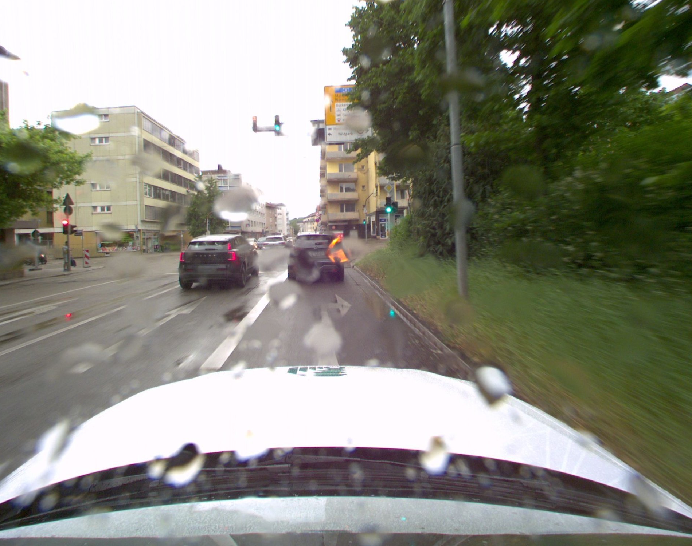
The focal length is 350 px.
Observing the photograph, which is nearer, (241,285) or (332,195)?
(241,285)

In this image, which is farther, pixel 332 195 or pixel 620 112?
pixel 332 195

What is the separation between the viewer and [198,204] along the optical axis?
54377 millimetres

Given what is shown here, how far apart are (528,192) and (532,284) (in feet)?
7.20

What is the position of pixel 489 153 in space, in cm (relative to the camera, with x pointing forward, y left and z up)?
(769, -304, 256)

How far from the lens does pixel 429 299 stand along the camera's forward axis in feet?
20.9

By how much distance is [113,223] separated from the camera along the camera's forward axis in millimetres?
42704

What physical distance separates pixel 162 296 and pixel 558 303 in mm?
8376

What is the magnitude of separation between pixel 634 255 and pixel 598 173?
3.82 ft

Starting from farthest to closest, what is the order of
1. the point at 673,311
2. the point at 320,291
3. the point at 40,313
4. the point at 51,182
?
the point at 51,182 > the point at 320,291 > the point at 40,313 > the point at 673,311

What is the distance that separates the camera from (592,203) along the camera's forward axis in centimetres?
505

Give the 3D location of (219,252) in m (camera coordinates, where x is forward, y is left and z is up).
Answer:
(9.17, 3.42, 0.54)

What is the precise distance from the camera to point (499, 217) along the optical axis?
22.9 ft

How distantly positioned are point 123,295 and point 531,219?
952cm

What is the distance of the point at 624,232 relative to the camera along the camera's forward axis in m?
4.85

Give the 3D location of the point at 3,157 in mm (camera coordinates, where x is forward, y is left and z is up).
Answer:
(11674, 12903, 4230)

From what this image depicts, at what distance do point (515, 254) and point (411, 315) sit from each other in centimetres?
220

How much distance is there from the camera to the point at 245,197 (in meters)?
74.3

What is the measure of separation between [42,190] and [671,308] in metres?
22.6

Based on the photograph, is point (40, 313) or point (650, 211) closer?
point (650, 211)

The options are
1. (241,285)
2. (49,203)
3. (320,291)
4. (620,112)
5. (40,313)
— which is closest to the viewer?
(620,112)

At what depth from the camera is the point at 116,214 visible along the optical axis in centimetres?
4264

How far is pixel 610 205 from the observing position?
490cm
